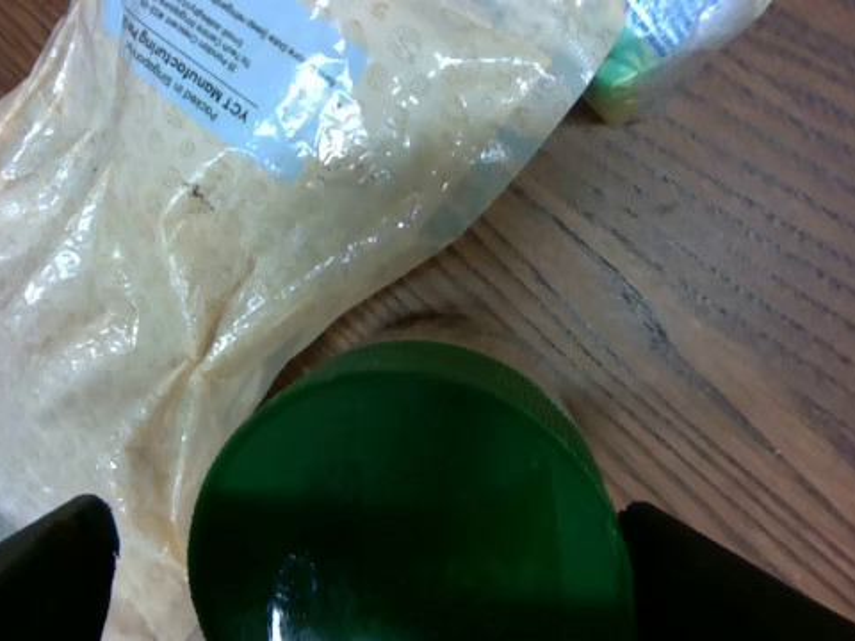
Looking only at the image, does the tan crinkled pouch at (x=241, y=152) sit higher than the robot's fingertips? yes
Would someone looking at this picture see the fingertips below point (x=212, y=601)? no
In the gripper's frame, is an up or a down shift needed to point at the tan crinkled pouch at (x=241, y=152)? up
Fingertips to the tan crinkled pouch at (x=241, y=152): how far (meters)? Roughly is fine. 0.08
